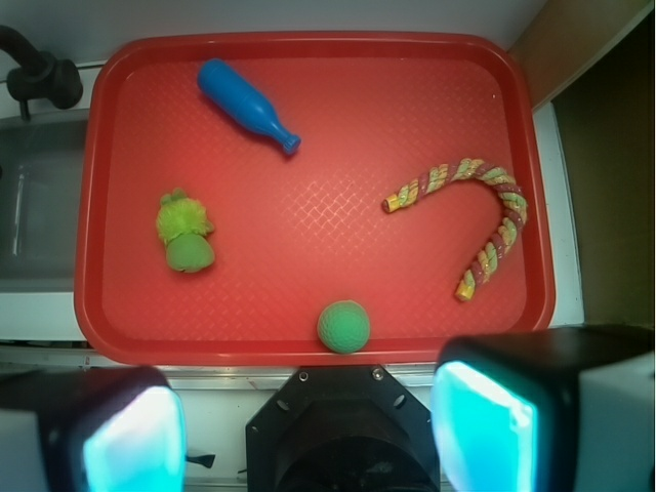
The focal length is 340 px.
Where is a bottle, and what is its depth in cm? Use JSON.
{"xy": [243, 103], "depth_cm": 28.1}
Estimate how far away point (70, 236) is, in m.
0.301
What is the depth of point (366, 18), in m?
0.296
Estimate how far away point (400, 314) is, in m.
0.279
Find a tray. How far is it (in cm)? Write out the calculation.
Location: (308, 215)
Endpoints: (81, 199), (543, 199)
Size in the image = 543 - 81 = 462 px
True size: about 39.7 cm
Depth = focal length * true size / size in the image = 340 * 39.7 / 462 = 29.2 cm
